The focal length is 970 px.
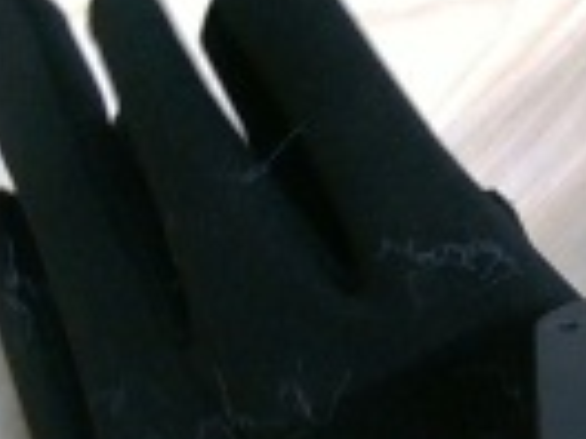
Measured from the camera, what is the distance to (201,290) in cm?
15.6

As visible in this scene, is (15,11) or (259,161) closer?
(259,161)

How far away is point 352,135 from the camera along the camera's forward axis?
15.4 centimetres

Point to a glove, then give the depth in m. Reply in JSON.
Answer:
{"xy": [255, 299], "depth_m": 0.149}

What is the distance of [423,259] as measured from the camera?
0.448 ft

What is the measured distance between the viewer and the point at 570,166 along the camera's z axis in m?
0.25

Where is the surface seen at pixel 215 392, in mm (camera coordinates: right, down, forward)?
(-11, 26, 152)

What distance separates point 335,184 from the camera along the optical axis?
5.99 inches

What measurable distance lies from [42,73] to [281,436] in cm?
8.9

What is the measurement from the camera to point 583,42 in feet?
0.94

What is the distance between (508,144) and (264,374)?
13.3cm

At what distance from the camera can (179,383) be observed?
0.16 meters

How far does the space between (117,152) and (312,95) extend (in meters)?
0.04

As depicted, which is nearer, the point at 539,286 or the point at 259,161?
the point at 539,286

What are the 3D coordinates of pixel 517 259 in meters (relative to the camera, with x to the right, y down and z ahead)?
(0.031, 0.005, 0.132)

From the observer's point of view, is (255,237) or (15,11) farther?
(15,11)

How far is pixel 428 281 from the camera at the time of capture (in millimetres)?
134

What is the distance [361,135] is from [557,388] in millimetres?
75
